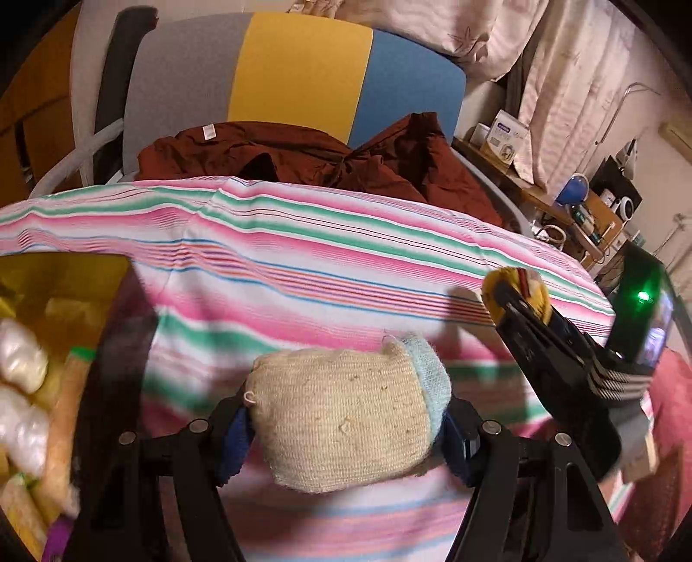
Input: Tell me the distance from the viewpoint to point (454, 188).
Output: 61.1 cm.
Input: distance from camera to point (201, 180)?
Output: 27.1 cm.
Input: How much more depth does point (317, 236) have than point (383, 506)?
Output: 13.0 cm.
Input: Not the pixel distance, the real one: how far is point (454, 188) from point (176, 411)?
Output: 72.3 cm.
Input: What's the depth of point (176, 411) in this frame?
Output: 12.0 cm.
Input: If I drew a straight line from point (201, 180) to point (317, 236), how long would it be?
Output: 17.8 cm.
